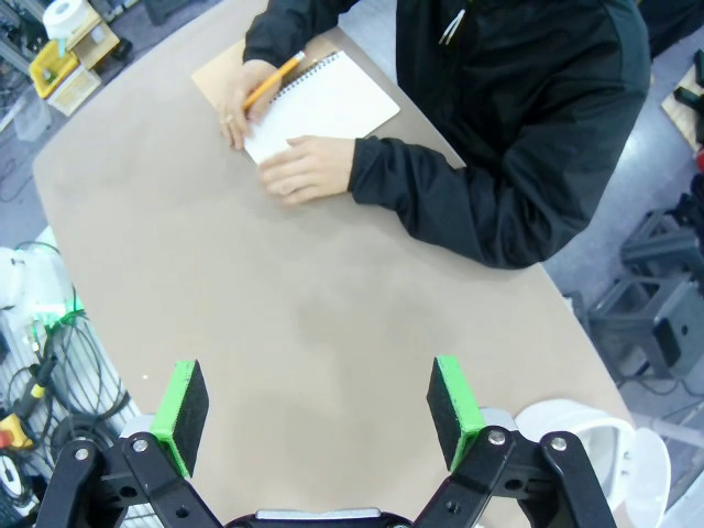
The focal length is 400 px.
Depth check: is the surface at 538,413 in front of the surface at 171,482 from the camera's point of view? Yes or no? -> no
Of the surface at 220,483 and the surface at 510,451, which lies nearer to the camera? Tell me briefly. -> Going with the surface at 510,451.
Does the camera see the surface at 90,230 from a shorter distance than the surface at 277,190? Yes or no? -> no
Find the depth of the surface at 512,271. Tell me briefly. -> 51.4 cm.
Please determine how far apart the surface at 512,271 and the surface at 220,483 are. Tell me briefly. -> Around 51.0 cm, point to point.
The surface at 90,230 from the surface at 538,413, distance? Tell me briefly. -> Just about 71.7 cm.
